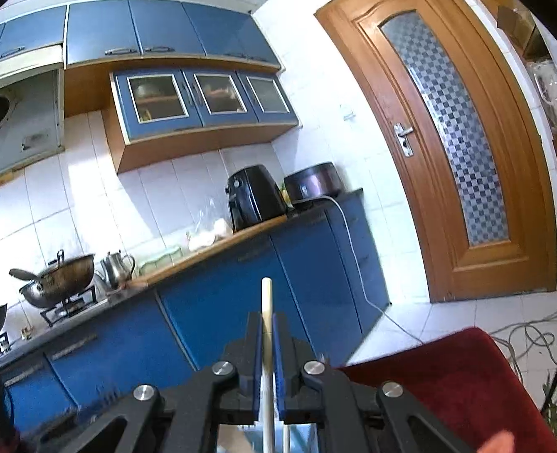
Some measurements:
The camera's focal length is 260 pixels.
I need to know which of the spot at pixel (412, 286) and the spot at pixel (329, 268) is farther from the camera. the spot at pixel (412, 286)
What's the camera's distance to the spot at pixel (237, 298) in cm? ~80.2 cm
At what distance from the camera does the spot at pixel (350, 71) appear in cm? ~124.6 cm
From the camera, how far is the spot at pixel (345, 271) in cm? ~122.9 cm
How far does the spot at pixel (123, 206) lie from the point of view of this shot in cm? ~105.8 cm
